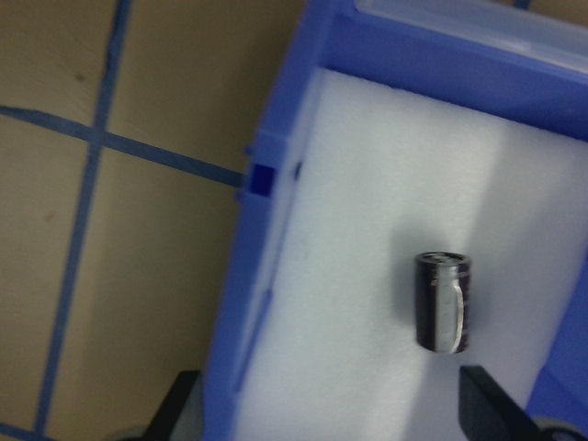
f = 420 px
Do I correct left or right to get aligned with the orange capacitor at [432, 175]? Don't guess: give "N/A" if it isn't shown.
N/A

Does reaching the small dark cylindrical capacitor at [444, 300] mean moving the hand left or right? Don't guess: give "N/A" if it isn't shown.
right

